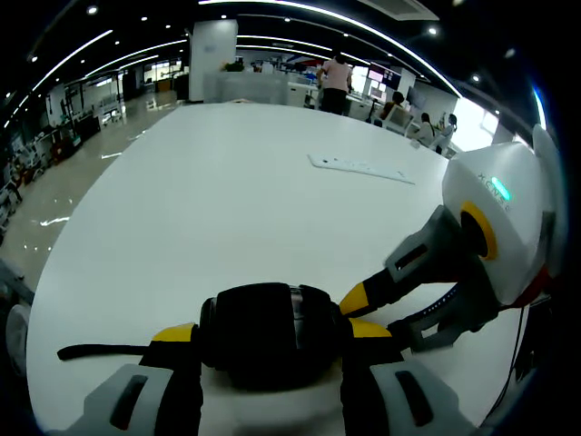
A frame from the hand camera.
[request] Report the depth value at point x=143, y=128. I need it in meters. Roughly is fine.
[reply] 2.47
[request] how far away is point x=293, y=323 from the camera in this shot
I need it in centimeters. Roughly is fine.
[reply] 8
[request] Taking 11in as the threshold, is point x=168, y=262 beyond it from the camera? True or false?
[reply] False
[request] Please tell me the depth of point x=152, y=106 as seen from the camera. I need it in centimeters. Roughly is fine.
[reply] 336
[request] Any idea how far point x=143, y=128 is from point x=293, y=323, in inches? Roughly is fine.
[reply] 153
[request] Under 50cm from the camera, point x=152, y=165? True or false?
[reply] True
